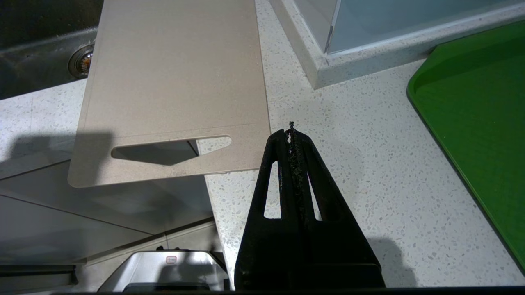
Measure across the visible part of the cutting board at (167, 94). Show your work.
Actual size ~ 26.0 cm
Opposite edges: (84, 94), (265, 94)
Size in the image = 265 - 84 = 181 px
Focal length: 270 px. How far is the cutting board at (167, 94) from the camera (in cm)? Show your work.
Depth = focal length * actual size / size in the image = 270 * 26.0 / 181 = 38.8 cm
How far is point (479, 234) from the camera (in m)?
0.296
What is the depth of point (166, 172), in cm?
32.8
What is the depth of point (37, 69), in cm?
64.7
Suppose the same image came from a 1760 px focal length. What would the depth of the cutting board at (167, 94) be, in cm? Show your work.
Depth = focal length * actual size / size in the image = 1760 * 26.0 / 181 = 252.8 cm
